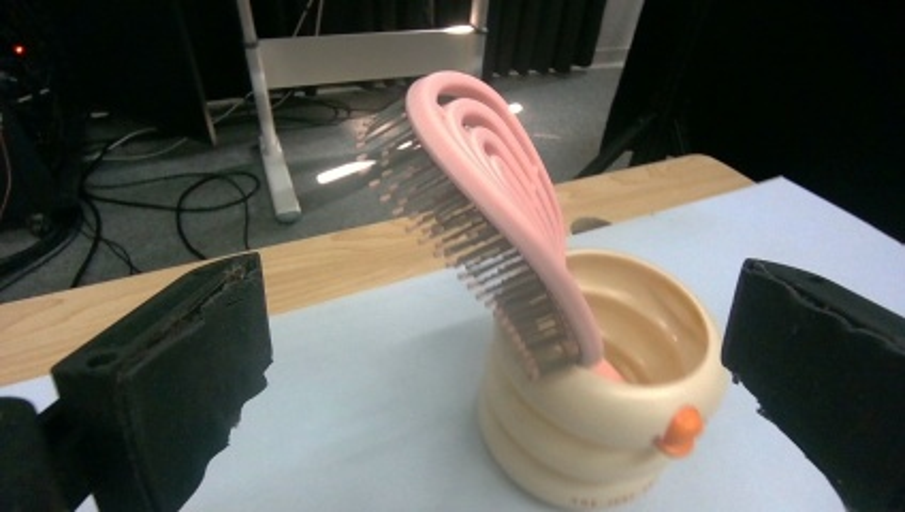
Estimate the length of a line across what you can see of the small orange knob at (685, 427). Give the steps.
Physical size ≈ 2.0 cm
Edge pixels: (668, 453), (698, 411)
Size in the image = √((698 − 668)² + (453 − 411)²) = 52 px
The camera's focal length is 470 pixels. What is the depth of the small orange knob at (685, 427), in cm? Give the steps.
Distance from the camera = focal length × physical size ÷ size in the image = 470 × 2.0 ÷ 52 = 18.1 cm
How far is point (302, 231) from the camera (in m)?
1.351
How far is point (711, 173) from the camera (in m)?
0.546
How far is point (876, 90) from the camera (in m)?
0.948
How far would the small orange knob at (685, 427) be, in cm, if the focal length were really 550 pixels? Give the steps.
Distance from the camera = focal length × physical size ÷ size in the image = 550 × 2.0 ÷ 52 = 21.2 cm
